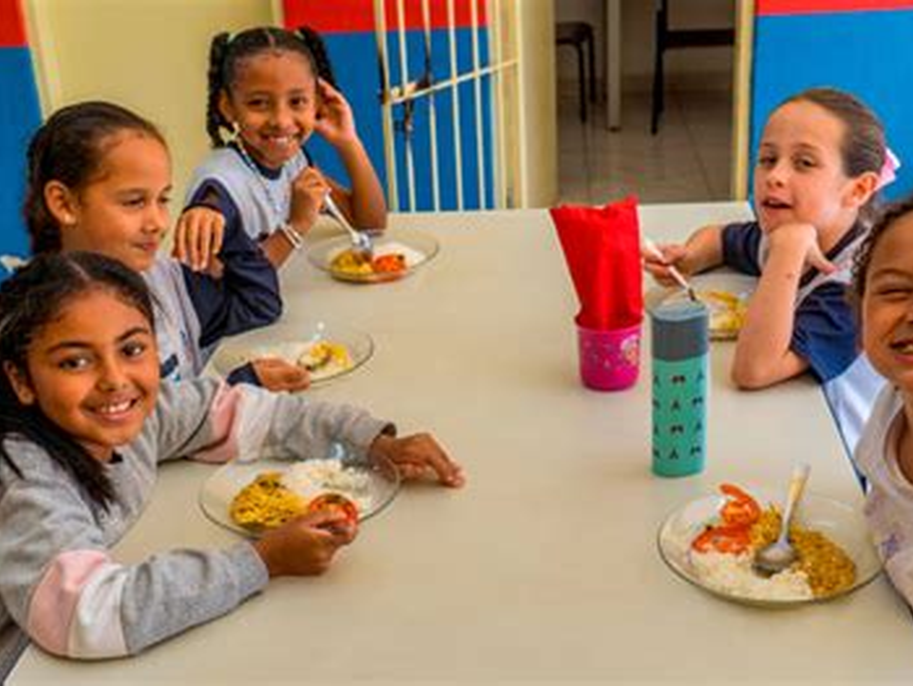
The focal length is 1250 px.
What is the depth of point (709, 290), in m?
1.951
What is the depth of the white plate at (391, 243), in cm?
226.4
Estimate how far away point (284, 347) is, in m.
1.865
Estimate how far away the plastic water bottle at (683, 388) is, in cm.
138.3
